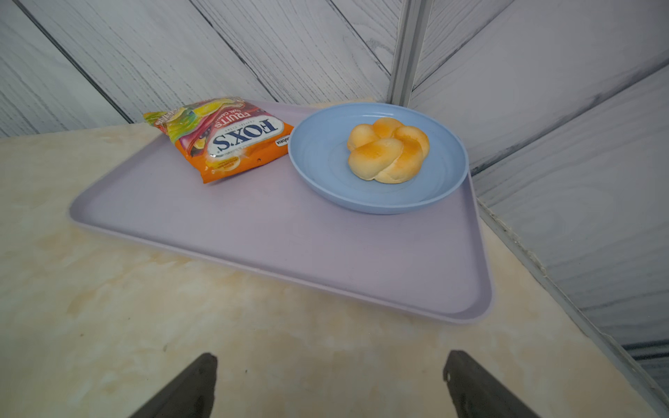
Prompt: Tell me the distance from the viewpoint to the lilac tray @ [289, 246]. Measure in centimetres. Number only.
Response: 19.6

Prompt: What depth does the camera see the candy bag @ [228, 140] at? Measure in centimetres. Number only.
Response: 24.1

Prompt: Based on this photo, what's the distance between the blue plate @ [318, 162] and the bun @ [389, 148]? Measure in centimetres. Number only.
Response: 7.6

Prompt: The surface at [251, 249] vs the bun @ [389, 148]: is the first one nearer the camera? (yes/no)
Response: Yes

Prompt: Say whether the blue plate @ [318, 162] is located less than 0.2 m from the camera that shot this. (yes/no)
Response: No

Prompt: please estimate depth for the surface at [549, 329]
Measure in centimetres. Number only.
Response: 16.7

